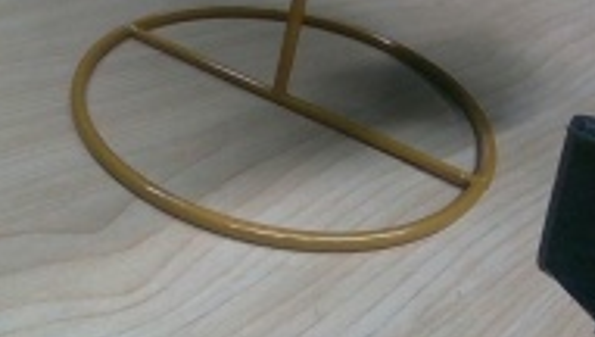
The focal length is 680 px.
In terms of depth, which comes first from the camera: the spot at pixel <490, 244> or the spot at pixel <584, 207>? the spot at pixel <584, 207>
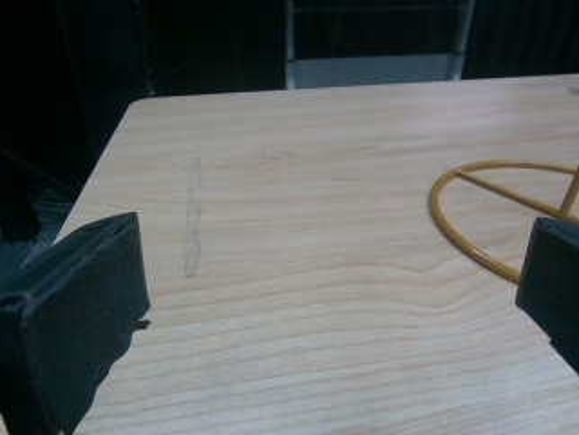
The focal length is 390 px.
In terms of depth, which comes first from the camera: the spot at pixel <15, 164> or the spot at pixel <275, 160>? the spot at pixel <275, 160>
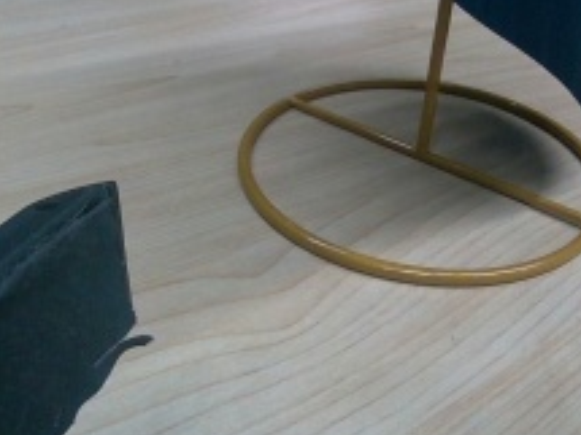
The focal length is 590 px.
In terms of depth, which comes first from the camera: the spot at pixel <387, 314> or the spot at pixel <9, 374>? the spot at pixel <9, 374>
